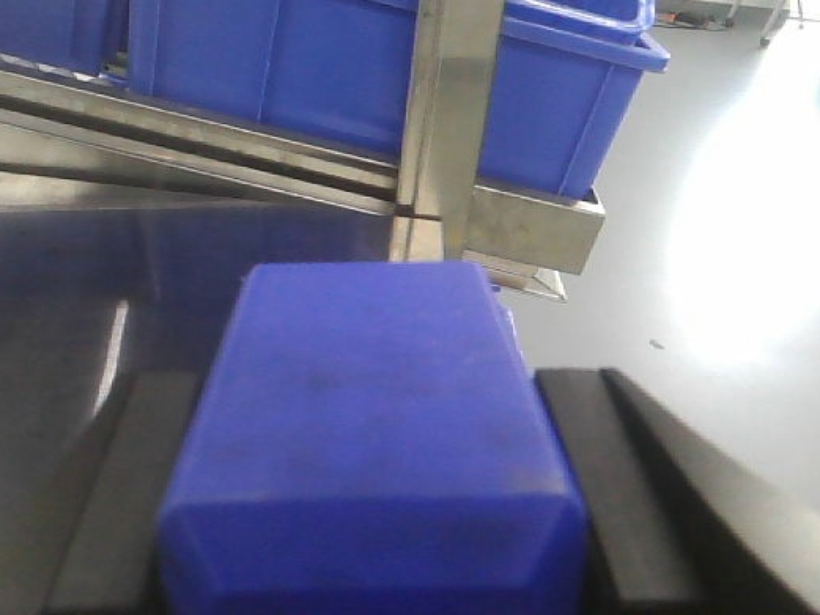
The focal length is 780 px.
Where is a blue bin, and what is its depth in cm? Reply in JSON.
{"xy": [373, 464], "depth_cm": 8.0}
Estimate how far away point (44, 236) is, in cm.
58.5
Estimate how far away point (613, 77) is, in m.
0.675
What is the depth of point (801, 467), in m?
1.474
